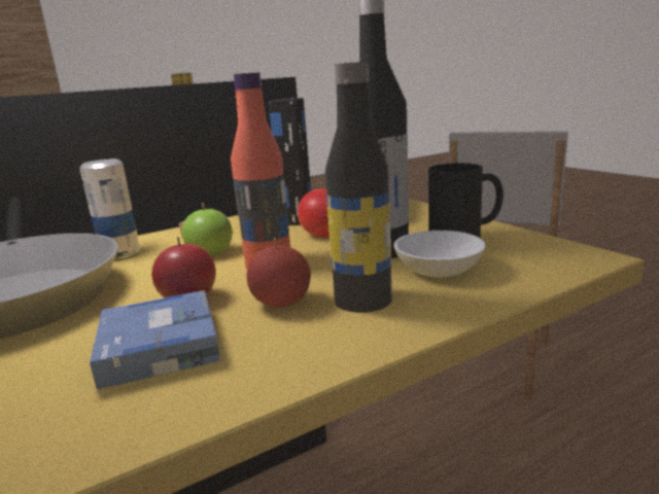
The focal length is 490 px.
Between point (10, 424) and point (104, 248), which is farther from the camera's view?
point (104, 248)

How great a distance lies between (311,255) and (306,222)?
0.065 meters

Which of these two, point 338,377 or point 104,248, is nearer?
point 338,377

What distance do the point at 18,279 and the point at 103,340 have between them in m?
0.302

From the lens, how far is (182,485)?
32.3cm

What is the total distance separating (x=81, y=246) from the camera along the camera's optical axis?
0.653 metres

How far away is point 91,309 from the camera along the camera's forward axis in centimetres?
53.5

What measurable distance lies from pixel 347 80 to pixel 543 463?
4.526 ft

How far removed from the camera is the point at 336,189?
0.450 meters

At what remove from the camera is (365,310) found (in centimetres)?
48.1

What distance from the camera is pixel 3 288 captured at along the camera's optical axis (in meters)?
0.600

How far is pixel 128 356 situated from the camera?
388 millimetres

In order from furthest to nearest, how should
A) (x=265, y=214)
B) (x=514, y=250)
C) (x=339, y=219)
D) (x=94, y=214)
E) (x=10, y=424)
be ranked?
(x=94, y=214) > (x=514, y=250) > (x=265, y=214) > (x=339, y=219) > (x=10, y=424)

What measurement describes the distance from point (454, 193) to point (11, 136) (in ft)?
2.756

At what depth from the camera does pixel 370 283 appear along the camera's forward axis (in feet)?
1.551

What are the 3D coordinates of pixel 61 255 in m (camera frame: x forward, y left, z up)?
(0.657, 0.358, -0.012)

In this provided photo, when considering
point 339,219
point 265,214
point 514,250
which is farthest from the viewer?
point 514,250

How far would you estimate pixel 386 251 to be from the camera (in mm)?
474

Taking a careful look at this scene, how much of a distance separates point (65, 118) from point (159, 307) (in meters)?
0.695

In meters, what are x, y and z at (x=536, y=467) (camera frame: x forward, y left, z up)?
(1.395, -0.589, -0.627)

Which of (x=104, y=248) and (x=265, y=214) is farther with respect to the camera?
(x=104, y=248)

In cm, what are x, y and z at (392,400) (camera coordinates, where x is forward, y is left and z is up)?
(172.4, -22.2, -54.0)

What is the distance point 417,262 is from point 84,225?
79.9 cm
